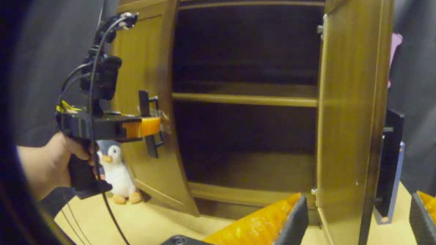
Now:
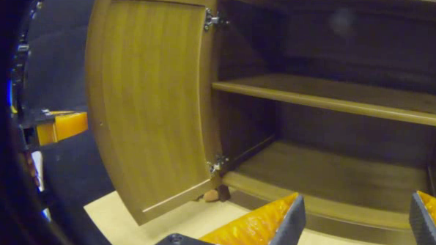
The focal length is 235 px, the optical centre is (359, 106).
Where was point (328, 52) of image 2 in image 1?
[210, 57]
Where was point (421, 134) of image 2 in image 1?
[300, 122]
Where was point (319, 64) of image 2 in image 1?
[204, 69]
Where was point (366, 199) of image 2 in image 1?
[257, 184]
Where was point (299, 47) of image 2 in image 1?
[187, 55]
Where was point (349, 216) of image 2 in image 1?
[243, 198]
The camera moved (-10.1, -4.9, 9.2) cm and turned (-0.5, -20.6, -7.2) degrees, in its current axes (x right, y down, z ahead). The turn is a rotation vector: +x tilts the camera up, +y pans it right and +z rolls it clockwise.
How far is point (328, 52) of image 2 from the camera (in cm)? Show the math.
Same point in image 1: (210, 57)
Lens distortion: too large to triangulate
Estimated depth ≈ 59.8 cm
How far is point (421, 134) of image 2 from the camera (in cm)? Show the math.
Same point in image 1: (300, 122)
Lens distortion: too large to triangulate
Estimated depth ≈ 65.5 cm
